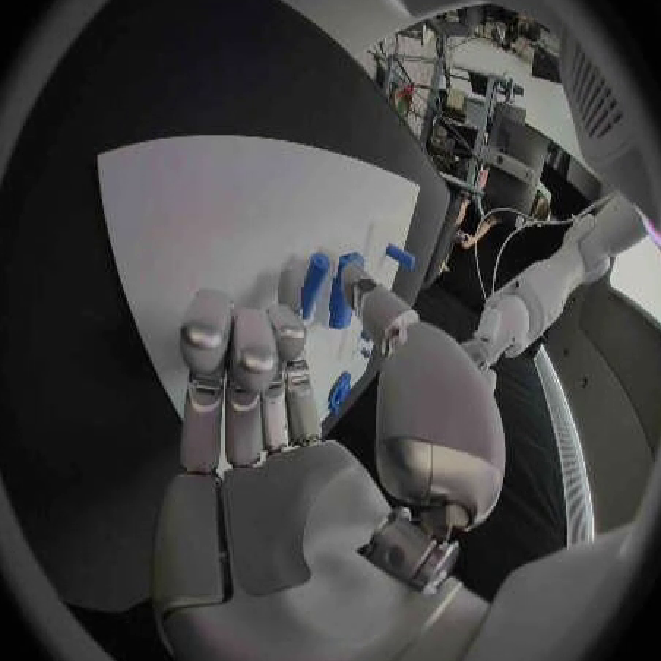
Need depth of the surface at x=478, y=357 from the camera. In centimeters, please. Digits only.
32.3

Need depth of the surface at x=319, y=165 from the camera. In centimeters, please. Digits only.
12.5

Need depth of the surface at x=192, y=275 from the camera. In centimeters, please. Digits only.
9.2

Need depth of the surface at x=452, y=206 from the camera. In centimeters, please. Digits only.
111.3

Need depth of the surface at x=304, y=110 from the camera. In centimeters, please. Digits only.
9.6

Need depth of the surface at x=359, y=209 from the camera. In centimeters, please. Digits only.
18.4

